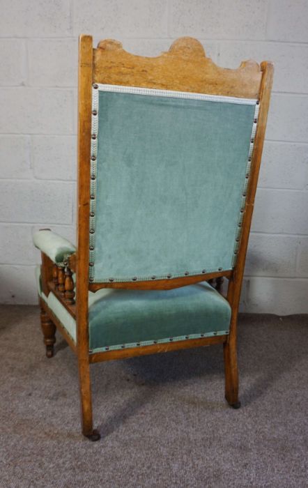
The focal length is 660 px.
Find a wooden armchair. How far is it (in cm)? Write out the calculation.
Position in the image: (157, 208)
Edge pixels: (95, 440), (190, 38)
Span in pixels = sqrt((190 - 95)**2 + (440 - 38)**2) = 413 px
Real span ~ 123.8 cm
Distance from the camera = focal length * real span / span in pixels = 660 * 123.8 / 413 = 197.8 cm
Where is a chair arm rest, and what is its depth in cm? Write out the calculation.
Position in the image: (54, 245)
Edge pixels: (33, 234), (70, 254)
Span in pixels = sqrt((70 - 33)**2 + (254 - 234)**2) = 42 px
Real span ~ 13.4 cm
Distance from the camera = focal length * real span / span in pixels = 660 * 13.4 / 42 = 210.6 cm
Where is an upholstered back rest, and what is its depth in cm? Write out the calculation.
Position in the image: (166, 181)
Edge pixels: (143, 280), (187, 92)
Span in pixels = sqrt((187 - 143)**2 + (280 - 92)**2) = 193 px
Real span ~ 57.3 cm
Distance from the camera = focal length * real span / span in pixels = 660 * 57.3 / 193 = 195.9 cm
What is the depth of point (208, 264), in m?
2.11
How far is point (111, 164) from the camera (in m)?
1.88
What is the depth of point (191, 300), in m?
2.17
